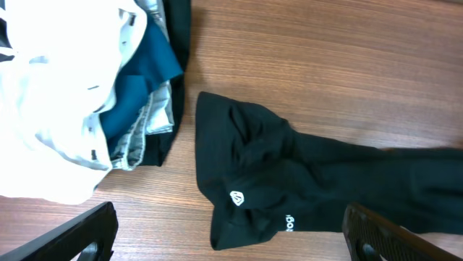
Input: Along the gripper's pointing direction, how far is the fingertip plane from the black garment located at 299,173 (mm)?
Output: Approximately 212 millimeters.
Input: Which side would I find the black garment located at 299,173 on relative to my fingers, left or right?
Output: Looks like right.
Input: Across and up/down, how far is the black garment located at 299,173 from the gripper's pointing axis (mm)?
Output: It's 100 millimeters right and 136 millimeters down in the gripper's frame.
